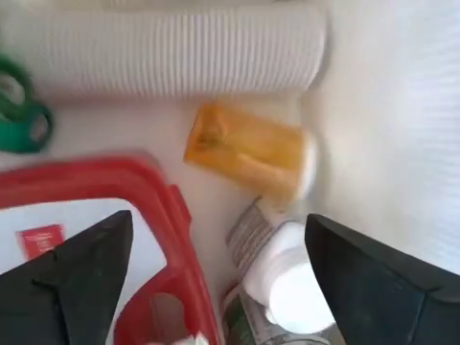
**Question:** Does the white-capped bottle at (294,287) lie left or right of the jaws?
**Answer:** right

**Question:** What is the remaining forward travel for the fingers to reach the red first-aid case at (94,187)?
**Answer:** 19 millimetres

**Question:** Up-down offset from the TCP line to the white-capped bottle at (294,287), per the wrist camera?
**Answer:** down: 40 millimetres

**Question:** Distance the end effector must still advance to draw level with the white-capped bottle at (294,287)?
**Answer:** 18 millimetres

**Question:** Please find the distance between the amber bottle at (246,149) and the gripper's fingertips.
**Answer:** 76 millimetres

**Question:** need to line the fingers up with the red first-aid case at (94,187), which way, left or right?
**Answer:** left

